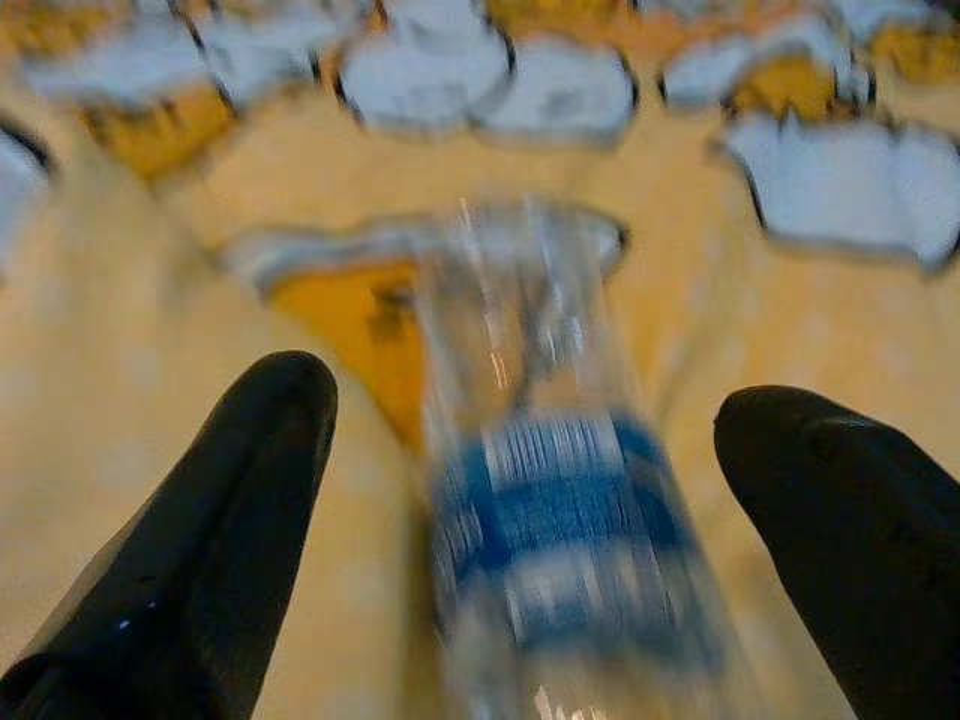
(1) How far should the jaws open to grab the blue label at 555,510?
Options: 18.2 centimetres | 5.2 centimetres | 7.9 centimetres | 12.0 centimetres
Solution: 5.2 centimetres
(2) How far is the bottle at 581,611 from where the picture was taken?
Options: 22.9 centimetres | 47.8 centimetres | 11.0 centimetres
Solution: 11.0 centimetres
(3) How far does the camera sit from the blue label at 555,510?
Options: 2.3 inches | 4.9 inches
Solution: 4.9 inches
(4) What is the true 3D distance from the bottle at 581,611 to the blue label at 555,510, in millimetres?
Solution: 20 millimetres
